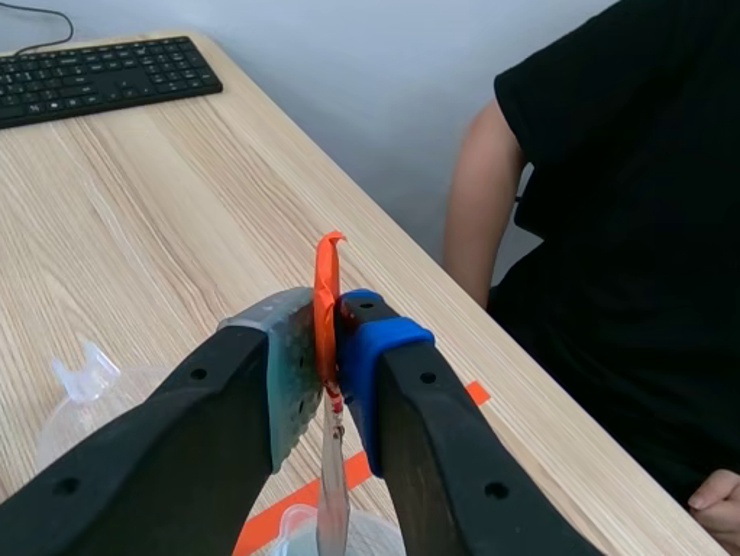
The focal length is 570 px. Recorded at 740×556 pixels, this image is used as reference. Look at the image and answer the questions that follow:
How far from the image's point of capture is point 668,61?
1.759 feet

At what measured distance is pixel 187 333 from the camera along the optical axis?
18.51 inches

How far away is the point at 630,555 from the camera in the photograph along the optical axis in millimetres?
400

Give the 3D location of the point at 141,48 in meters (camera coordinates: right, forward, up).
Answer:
(-0.285, 0.719, 0.286)

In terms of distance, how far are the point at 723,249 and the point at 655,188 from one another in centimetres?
8.7

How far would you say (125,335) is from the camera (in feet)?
1.51

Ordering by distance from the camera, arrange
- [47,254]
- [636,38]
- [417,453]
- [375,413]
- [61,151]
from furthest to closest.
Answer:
[61,151] > [636,38] > [47,254] > [375,413] > [417,453]

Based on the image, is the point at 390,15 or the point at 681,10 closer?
the point at 681,10

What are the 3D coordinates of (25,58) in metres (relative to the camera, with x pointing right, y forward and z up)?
(-0.397, 0.664, 0.252)

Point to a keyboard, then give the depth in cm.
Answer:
[57,80], 65.1 cm

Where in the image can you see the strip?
[332,488]

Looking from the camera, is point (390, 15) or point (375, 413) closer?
point (375, 413)

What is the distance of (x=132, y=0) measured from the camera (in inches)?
30.91

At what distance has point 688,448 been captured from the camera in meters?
0.61

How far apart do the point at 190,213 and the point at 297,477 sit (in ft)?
0.95

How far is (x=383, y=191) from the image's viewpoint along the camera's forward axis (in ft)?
3.15

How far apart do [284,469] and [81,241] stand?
286 millimetres

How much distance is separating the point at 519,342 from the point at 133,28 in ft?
2.25

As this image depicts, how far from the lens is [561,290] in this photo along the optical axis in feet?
2.21
